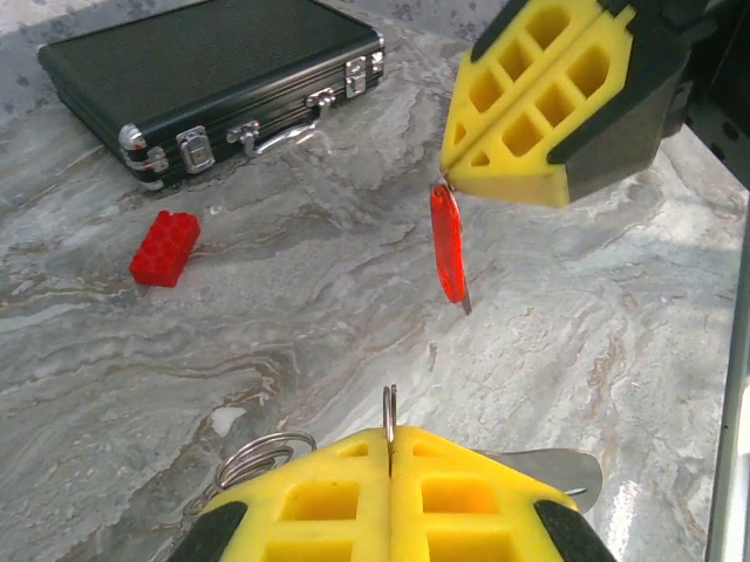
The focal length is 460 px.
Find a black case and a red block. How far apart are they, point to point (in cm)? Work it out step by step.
Black case: at (183, 88), depth ≈ 41.4 cm
Red block: at (157, 264), depth ≈ 35.3 cm
Difference in the image plane ≈ 16.2 cm
Depth difference = 41.4 - 35.3 = 6.1 cm
Straight-line distance = √(difference in the image plane² + depth difference²) = √(16.2² + 6.1²) = 17.3 cm
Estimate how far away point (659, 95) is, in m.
0.113
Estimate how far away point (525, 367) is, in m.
0.336
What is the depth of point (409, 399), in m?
0.317
